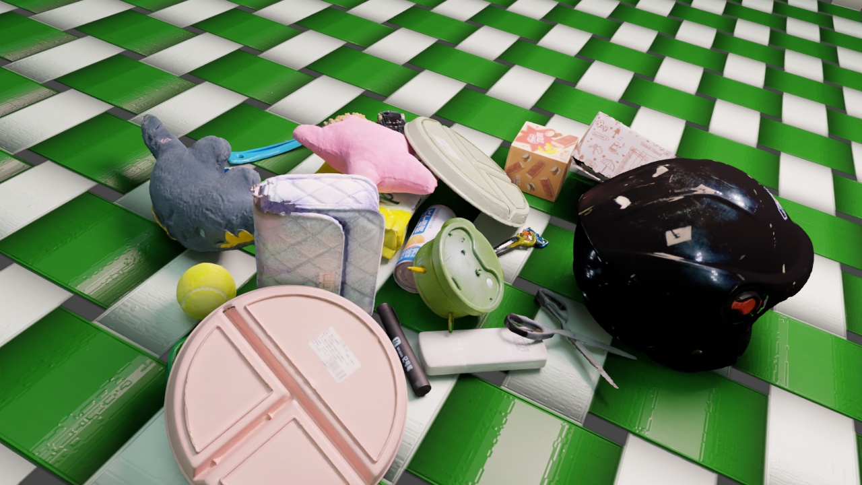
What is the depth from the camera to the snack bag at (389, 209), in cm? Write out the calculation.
Edges: (316, 171), (417, 206)
Actual size across the line of sight: about 15.6 cm
Size in the image = sqrt((417 - 316)^2 + (206 - 171)^2) = 107 px
Focal length: about 620 px
Depth = focal length * actual size / size in the image = 620 * 15.6 / 107 = 90.4 cm
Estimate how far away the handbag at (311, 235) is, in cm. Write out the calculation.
Edges: (365, 177), (366, 312)
Actual size across the line of sight: about 14.8 cm
Size in the image = sqrt((366 - 365)^2 + (312 - 177)^2) = 135 px
Depth = focal length * actual size / size in the image = 620 * 14.8 / 135 = 68.0 cm
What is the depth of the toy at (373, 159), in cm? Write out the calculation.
Edges: (299, 125), (433, 191)
Actual size across the line of sight: about 20.3 cm
Size in the image = sqrt((433 - 299)^2 + (191 - 125)^2) = 149 px
Depth = focal length * actual size / size in the image = 620 * 20.3 / 149 = 84.5 cm
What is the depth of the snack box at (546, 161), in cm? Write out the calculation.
Edges: (549, 127), (528, 193)
Actual size across the line of sight: about 11.4 cm
Size in the image = sqrt((549 - 528)^2 + (193 - 127)^2) = 69 px
Depth = focal length * actual size / size in the image = 620 * 11.4 / 69 = 102.4 cm
